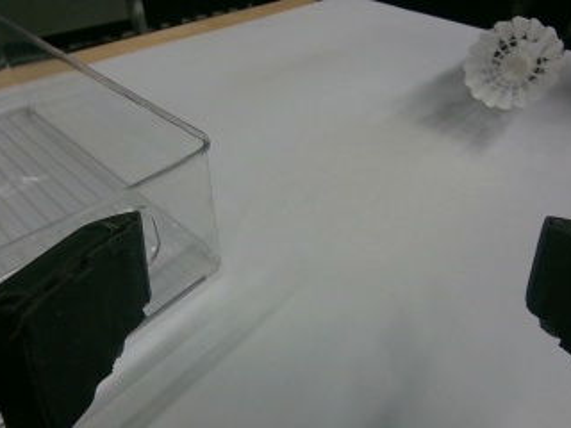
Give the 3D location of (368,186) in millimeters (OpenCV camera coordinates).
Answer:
(59, -20, 271)

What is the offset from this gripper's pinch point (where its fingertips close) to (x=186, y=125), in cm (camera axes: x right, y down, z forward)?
(-5.7, -4.5, 5.5)

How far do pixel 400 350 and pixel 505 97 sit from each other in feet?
0.748

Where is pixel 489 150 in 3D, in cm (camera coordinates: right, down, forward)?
(16.8, -5.2, 31.1)

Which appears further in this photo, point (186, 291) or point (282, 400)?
point (186, 291)

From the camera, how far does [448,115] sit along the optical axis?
1.157 feet

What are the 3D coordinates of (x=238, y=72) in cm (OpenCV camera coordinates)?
(-4.9, -14.9, 40.8)

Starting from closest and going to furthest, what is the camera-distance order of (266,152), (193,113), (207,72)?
(266,152) < (193,113) < (207,72)

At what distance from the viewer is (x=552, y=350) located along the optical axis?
181 millimetres

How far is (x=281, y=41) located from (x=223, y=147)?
0.790 ft

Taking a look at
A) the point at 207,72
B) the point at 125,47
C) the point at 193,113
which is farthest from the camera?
the point at 125,47

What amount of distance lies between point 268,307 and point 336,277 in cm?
4.1

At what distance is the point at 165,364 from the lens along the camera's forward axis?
17.3 centimetres

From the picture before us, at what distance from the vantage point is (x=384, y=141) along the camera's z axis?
31.6cm

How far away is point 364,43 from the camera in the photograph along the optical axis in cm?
48.5

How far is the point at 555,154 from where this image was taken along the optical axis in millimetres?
308

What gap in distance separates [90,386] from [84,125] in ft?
0.751

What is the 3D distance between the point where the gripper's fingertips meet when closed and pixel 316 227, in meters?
0.127

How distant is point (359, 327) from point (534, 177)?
199mm

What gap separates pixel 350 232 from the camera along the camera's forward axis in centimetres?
23.7

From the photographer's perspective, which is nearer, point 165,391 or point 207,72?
point 165,391

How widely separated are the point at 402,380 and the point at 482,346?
4.6cm

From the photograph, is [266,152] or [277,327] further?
[266,152]

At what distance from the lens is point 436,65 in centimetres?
43.9

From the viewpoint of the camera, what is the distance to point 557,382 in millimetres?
169

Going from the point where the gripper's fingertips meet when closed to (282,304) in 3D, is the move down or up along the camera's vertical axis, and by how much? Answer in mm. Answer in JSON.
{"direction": "down", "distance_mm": 38}

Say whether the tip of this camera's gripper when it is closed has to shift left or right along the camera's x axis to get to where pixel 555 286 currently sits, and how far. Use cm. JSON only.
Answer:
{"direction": "right", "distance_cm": 4.1}
